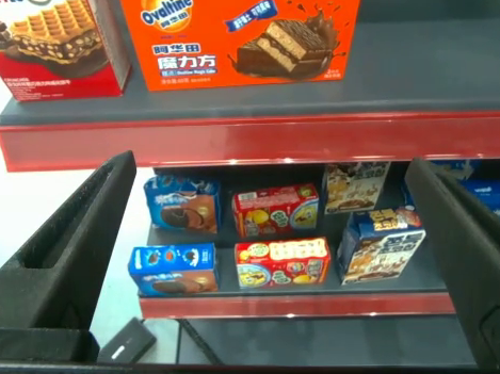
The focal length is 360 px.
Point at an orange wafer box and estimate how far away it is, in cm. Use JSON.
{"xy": [242, 38], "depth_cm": 26.1}
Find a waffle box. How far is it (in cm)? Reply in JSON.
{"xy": [42, 38], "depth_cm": 25.3}
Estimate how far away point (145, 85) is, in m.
0.297
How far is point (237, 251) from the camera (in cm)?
55.7
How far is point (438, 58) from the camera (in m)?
0.319
